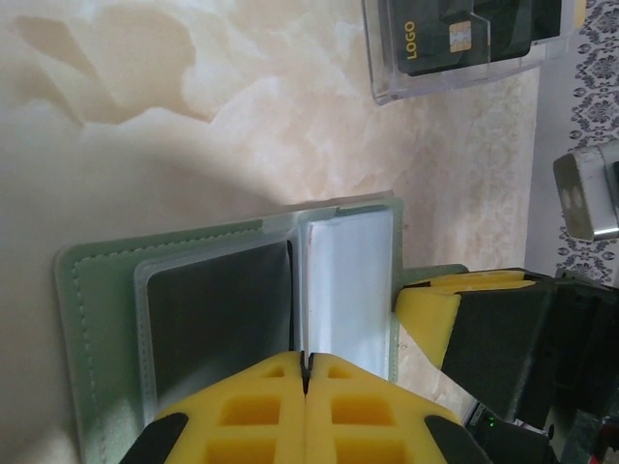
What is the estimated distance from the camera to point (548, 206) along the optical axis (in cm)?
58.6

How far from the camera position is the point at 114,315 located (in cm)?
8.9

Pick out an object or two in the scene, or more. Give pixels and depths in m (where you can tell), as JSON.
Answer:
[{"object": "clear box", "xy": [382, 68]}, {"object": "card holder", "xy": [97, 319], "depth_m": 0.087}]

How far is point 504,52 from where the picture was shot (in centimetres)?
16.1

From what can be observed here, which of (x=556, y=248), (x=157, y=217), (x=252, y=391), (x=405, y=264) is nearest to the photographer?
(x=252, y=391)

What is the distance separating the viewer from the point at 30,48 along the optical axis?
0.073 m

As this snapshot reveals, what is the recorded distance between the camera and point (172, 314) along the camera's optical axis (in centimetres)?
9.9

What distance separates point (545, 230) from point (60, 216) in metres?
0.671

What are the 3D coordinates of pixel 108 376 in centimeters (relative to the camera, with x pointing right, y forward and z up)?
(-4.6, 8.9, -3.3)

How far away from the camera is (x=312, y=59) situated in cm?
13.9

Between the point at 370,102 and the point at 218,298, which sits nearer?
the point at 218,298

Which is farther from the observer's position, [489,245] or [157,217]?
[489,245]

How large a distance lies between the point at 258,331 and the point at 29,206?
7.3 centimetres

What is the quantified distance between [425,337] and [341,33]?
13.7 centimetres

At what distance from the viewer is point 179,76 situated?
0.322ft

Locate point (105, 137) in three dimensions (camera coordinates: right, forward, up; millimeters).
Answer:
(-45, 86, 22)

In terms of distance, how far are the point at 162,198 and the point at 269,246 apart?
39 millimetres

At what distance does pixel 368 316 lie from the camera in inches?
6.84
